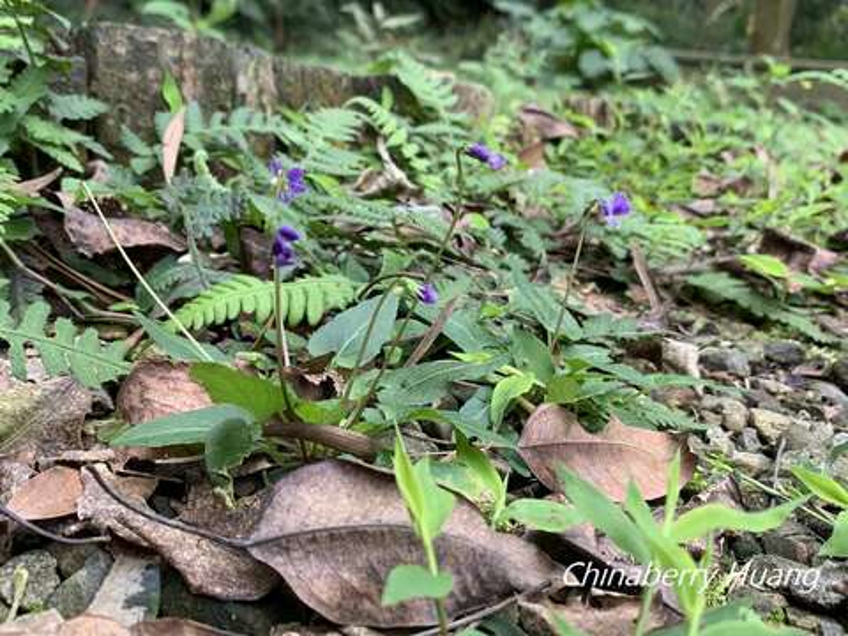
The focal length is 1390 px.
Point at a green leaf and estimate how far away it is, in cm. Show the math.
Pixel: (181, 426)
Edge pixels: (112, 444), (248, 412)
Span in the image = sqrt((248 - 112)^2 + (444 - 412)^2) = 140 px
Physical span ≈ 5.2 cm
Depth = focal length * physical span / span in the image = 1390 * 5.2 / 140 = 51.6 cm
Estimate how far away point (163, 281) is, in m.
0.68
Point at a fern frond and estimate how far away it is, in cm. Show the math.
Pixel: (262, 301)
Edge pixels: (177, 311), (354, 292)
Span in the image = sqrt((354 - 177)^2 + (311 - 292)^2) = 178 px
Physical span ≈ 8.2 cm
Depth = focal length * physical span / span in the image = 1390 * 8.2 / 178 = 64.0 cm
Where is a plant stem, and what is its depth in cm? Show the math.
Pixel: (416, 299)
Edge pixels: (352, 423), (461, 151)
Span in the image = sqrt((461 - 352)^2 + (423 - 151)^2) = 293 px
Physical span ≈ 12.1 cm
Depth = focal length * physical span / span in the image = 1390 * 12.1 / 293 = 57.4 cm
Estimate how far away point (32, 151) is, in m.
0.76
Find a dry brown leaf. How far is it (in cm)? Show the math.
Pixel: (378, 543)
Edge pixels: (258, 525), (552, 578)
Span in the image = sqrt((552 - 258)^2 + (578 - 525)^2) = 299 px
Physical span ≈ 10.6 cm
Depth = focal length * physical span / span in the image = 1390 * 10.6 / 299 = 49.3 cm
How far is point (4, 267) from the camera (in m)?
0.68
